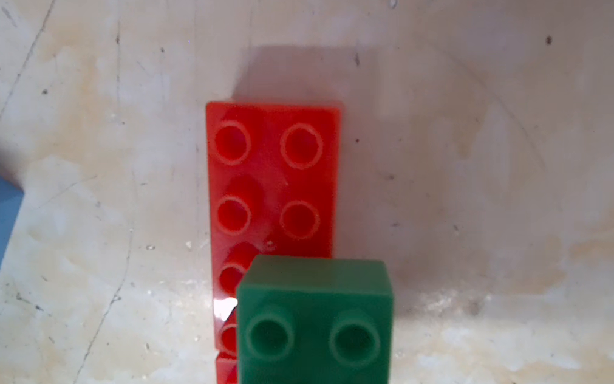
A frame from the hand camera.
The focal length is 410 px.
> What is the depth value of the green lego brick @ (314, 366)? Report lengths in cm. Tell me briefly.
It's 8.1 cm away.
> In terms of distance from the camera, does the spot at pixel (316, 270) exceed the spot at pixel (350, 2)?
no
> Who is nearer to the camera, the spot at pixel (206, 260) or the spot at pixel (432, 3)? Tell me briefly.
The closer one is the spot at pixel (432, 3).
> Would you say the spot at pixel (433, 293) sits under 8 cm away from the camera?
no
> What's the z-distance of the spot at pixel (258, 200) from the camera? Report lengths in cm. Tell me briefly.
Its depth is about 9.8 cm.
> Estimate the camera's range to the spot at pixel (71, 192). Report lengths in cm. Tell me briefly.
13.0 cm from the camera.
> Distance from the green lego brick @ (314, 366) to the spot at pixel (258, 200)? Report lengths in cm. Tell me briefly.
That's roughly 3.8 cm.
